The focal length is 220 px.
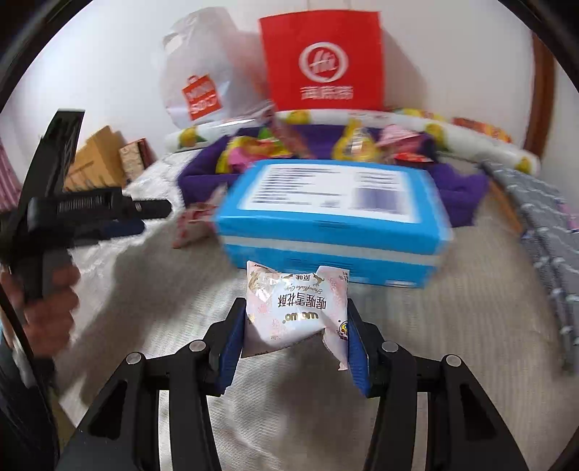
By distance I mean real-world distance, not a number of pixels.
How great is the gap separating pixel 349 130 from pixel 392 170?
0.400ft

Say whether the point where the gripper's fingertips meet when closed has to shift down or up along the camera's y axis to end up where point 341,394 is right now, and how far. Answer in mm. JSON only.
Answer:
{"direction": "down", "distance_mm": 50}

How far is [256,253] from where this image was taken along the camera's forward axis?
16.3cm

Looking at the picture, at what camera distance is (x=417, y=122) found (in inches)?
11.96

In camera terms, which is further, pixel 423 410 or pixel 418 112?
pixel 418 112

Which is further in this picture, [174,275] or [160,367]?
[174,275]

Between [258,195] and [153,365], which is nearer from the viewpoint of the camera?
[153,365]

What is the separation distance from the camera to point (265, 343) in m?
0.09

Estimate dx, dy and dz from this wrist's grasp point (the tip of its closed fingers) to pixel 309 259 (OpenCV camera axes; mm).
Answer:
(9, -28, 26)

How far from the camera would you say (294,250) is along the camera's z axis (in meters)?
0.15

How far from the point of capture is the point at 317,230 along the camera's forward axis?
0.14 meters

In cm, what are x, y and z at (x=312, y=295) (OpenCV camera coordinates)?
(0.8, 2.2, 9.8)

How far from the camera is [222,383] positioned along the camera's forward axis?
6.6 centimetres

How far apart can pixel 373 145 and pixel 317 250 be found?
6.71 inches

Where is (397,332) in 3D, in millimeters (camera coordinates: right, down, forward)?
(69, 58, 130)

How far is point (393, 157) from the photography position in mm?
238

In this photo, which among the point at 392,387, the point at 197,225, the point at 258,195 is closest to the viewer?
the point at 392,387

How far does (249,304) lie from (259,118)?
0.21 meters

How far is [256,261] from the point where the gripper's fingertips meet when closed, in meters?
0.06

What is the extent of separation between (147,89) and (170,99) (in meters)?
0.27

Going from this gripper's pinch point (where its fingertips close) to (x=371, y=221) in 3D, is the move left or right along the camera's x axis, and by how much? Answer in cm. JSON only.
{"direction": "right", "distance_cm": 4.4}

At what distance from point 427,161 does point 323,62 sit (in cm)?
27.1

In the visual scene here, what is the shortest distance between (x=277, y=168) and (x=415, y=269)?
13.4cm

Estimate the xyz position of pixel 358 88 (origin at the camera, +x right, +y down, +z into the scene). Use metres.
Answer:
(0.120, -0.295, 0.327)

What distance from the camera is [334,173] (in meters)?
0.17

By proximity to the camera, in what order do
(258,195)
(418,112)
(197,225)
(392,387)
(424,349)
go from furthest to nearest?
1. (418,112)
2. (197,225)
3. (258,195)
4. (424,349)
5. (392,387)

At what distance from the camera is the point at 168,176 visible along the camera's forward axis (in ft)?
1.18
